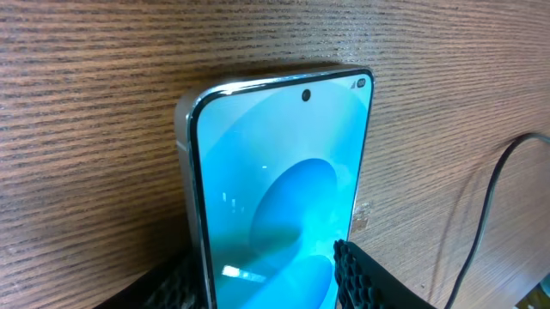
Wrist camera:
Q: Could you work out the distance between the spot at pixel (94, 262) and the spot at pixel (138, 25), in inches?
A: roughly 2.6 inches
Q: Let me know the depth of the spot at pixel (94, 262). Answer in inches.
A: roughly 3.2 inches
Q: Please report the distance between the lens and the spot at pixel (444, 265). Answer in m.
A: roughly 0.235 meters
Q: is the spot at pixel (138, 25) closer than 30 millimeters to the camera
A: no
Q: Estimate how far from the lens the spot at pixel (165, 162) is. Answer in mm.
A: roughly 80 millimeters
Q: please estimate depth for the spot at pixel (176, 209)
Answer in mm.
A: roughly 87 millimeters
